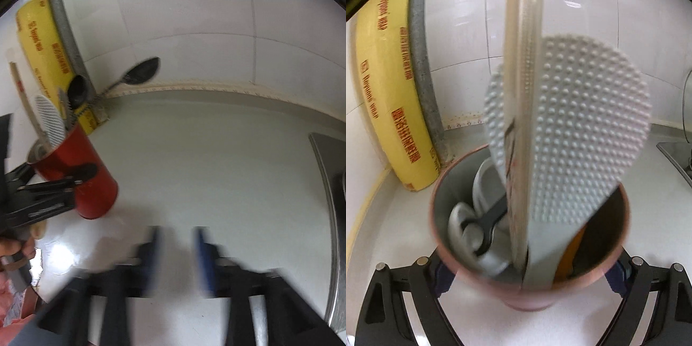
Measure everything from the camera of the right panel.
Q: What distance separates the point at (602, 281) from the camera?
A: Depth: 12.7 cm.
Q: Give an estimate of the distance between the point at (439, 69) and the point at (410, 87).
A: Around 17.0 cm, point to point.
Q: Which sits further from the lens, the point at (421, 228) or the point at (439, 69)?
A: It would be the point at (439, 69).
Q: How far back from the lens is the point at (410, 87)?
A: Roughly 15.5 cm from the viewpoint.
Q: i need the depth for the point at (588, 65)
A: The depth is 3.6 cm.
